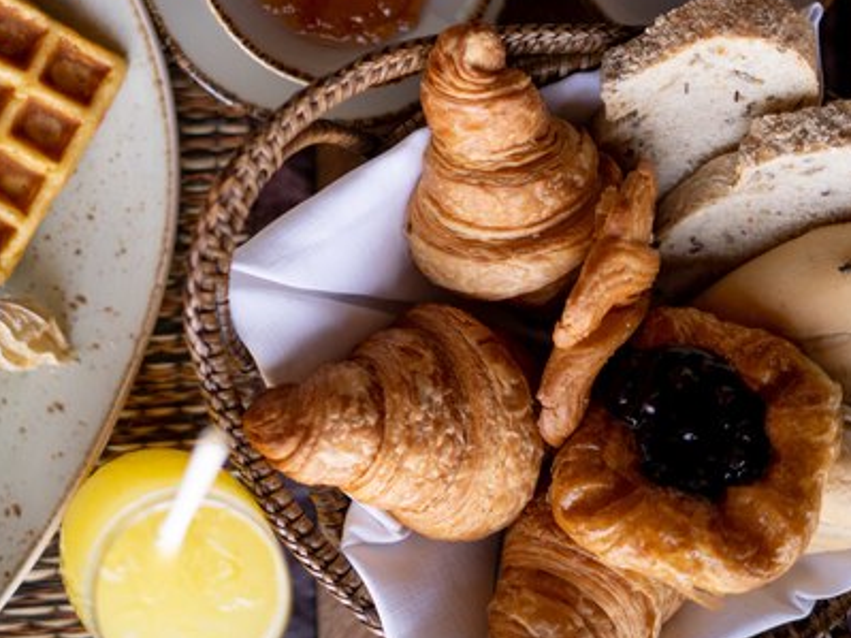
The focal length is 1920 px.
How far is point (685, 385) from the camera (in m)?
0.580
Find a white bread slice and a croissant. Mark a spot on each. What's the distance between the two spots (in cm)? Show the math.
White bread slice: at (704, 80), depth ≈ 61.4 cm
Croissant: at (412, 425), depth ≈ 58.8 cm
Offset in the image plane ≈ 14.4 cm
Depth offset = 61.4 - 58.8 = 2.6 cm
Straight-line distance = √(offset in the image plane² + depth offset²) = √(14.4² + 2.6²) = 14.6 cm
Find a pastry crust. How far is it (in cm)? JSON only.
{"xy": [689, 519], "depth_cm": 57.0}
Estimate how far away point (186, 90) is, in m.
0.748
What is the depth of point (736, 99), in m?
0.621
